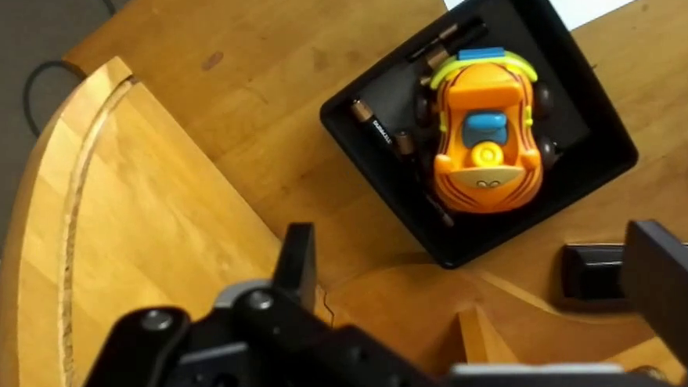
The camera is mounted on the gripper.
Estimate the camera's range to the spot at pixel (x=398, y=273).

Maybe 52.2 cm.

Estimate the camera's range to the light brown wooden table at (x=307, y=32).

Maybe 42.9 cm.

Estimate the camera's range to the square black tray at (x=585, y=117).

Maybe 43.3 cm.

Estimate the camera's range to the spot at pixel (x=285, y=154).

Maybe 47.8 cm.

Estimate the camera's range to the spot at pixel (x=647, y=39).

Maybe 41.8 cm.

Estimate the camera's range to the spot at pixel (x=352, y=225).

Maybe 50.8 cm.

